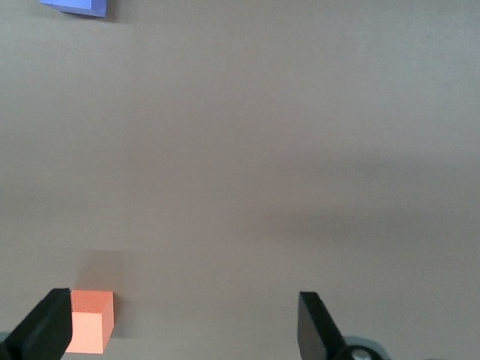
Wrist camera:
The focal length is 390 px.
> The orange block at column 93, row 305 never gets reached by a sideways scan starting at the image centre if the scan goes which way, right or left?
right
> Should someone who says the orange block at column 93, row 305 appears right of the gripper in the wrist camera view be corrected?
yes
